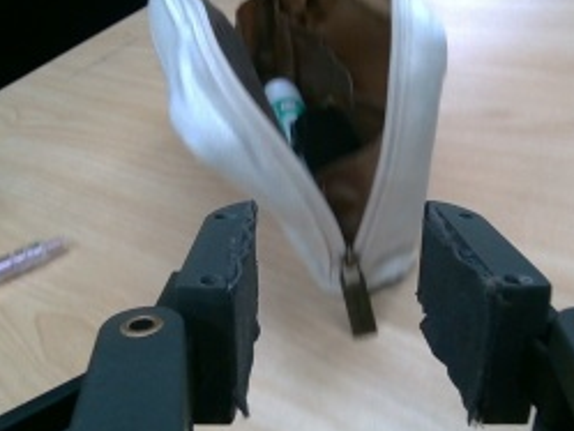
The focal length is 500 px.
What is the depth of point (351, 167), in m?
0.175
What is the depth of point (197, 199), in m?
0.282
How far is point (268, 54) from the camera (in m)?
0.348
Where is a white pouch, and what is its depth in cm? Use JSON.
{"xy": [335, 31], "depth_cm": 23.7}
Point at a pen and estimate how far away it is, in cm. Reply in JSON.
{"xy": [33, 254], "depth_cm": 26.7}
